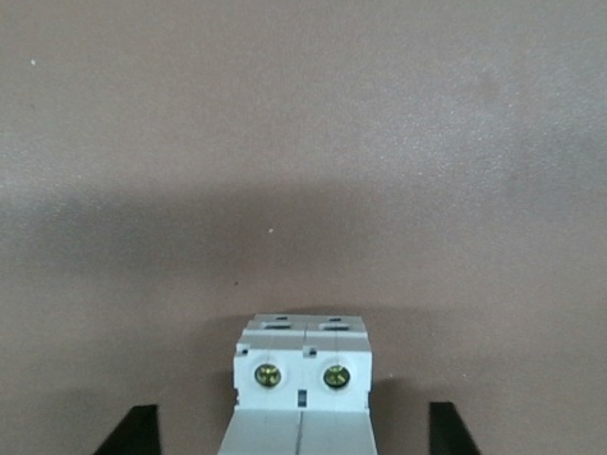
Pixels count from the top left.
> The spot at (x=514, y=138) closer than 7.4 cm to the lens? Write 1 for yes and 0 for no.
0
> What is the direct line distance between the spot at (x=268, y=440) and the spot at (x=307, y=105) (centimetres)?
Roughly 10.2 cm
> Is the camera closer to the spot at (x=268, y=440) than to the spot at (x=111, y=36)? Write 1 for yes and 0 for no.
1
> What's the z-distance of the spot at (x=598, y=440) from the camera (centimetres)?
Roughly 16.8 cm
